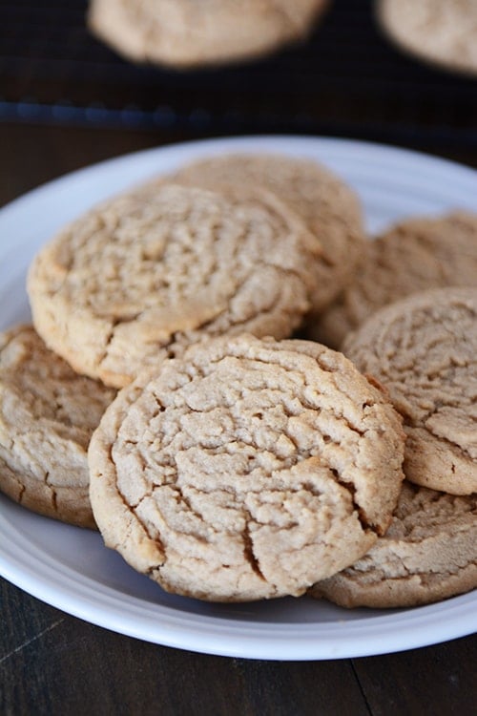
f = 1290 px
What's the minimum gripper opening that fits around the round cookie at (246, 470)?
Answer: 7.8 centimetres
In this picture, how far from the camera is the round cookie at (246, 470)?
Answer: 31.8 centimetres
